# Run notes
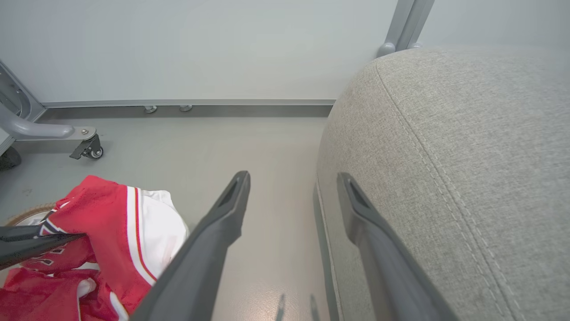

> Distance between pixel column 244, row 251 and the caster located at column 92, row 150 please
About 0.482 m.
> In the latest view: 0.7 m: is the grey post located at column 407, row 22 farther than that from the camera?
No.
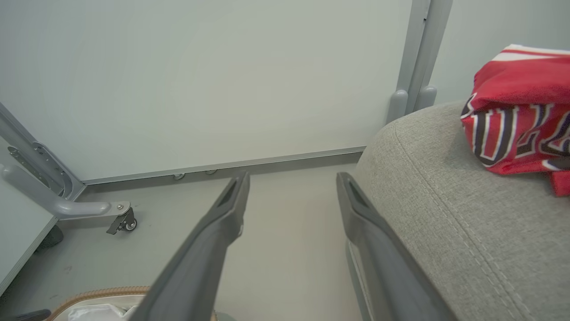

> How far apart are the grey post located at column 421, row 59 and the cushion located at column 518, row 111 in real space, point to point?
About 0.406 m.
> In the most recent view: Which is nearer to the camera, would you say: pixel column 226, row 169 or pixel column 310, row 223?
Pixel column 310, row 223.
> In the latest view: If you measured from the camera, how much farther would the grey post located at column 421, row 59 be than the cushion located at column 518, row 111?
About 0.330 m.
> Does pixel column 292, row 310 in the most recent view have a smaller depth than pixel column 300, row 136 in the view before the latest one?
Yes.
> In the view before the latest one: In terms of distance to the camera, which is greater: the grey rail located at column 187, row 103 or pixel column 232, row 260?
The grey rail located at column 187, row 103.
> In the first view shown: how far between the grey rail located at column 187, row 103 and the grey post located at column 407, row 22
About 0.590 m.
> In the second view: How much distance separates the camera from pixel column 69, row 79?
About 0.469 m.
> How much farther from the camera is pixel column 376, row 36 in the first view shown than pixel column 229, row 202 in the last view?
0.406 m.
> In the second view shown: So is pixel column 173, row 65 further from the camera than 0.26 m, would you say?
Yes.
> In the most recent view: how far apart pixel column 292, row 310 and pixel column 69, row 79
About 0.690 m.
